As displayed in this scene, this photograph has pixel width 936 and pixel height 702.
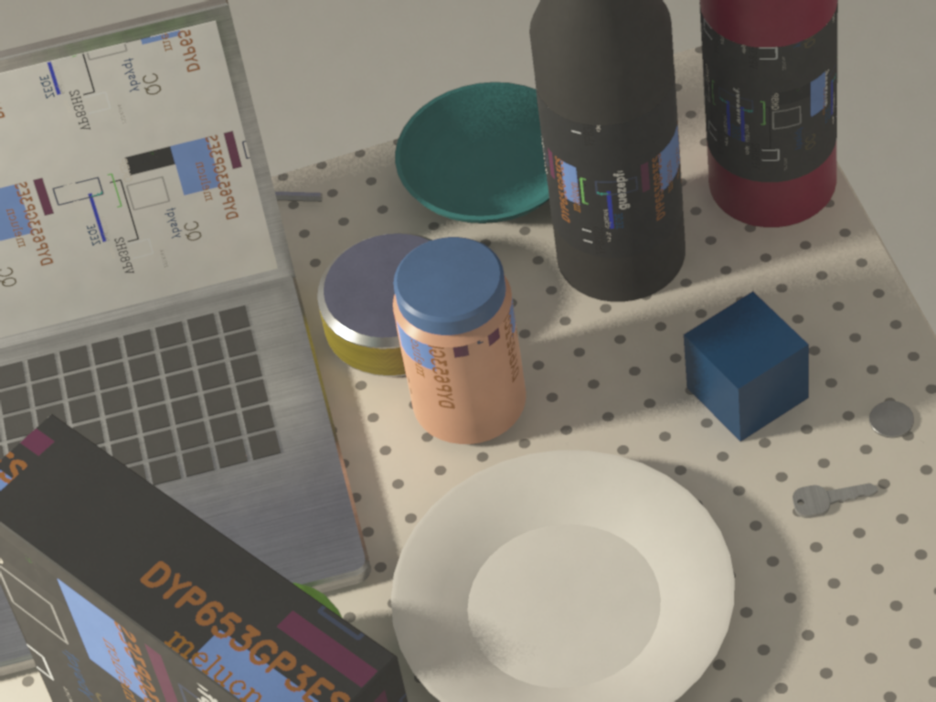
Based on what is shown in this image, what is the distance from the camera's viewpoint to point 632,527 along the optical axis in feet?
4.68

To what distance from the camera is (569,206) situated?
4.863 feet

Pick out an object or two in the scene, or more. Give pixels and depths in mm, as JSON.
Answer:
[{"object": "coin", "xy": [891, 419], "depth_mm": 1460}, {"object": "jar", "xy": [459, 340], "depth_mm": 1406}]

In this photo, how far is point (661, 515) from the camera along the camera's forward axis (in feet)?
4.67

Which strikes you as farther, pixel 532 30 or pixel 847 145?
pixel 847 145

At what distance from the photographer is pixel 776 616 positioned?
1.39 meters

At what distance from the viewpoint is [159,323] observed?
1.54m

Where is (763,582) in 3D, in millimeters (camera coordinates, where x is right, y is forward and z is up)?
(157, 1406, -123)

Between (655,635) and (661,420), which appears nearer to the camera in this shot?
(655,635)

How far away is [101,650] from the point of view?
3.713 feet

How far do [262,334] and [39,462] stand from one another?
16.32 inches

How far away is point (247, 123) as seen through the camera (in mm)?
1475

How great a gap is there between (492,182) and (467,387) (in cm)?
20.3

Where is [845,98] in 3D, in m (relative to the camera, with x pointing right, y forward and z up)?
(0.374, 2.632, 0.251)

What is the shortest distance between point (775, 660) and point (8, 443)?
0.45m

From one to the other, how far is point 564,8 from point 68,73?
0.27 m

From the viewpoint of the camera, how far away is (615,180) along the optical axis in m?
1.45

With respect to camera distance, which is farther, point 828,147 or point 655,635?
point 828,147
